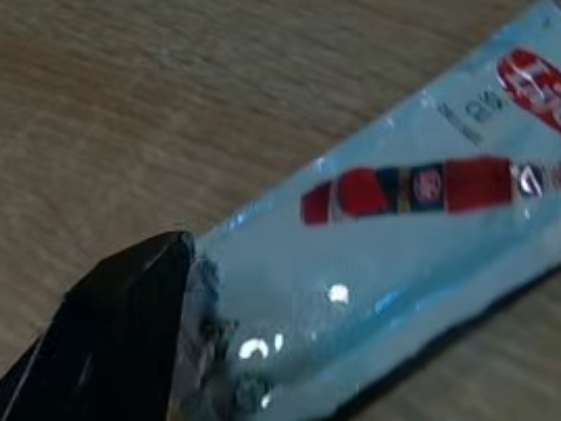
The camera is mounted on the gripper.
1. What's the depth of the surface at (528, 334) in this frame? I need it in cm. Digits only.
11
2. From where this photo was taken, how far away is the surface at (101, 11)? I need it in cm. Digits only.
17
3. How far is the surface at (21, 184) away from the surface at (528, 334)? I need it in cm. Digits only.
9
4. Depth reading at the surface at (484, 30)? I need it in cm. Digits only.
14
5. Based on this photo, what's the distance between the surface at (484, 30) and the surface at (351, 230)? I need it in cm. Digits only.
5
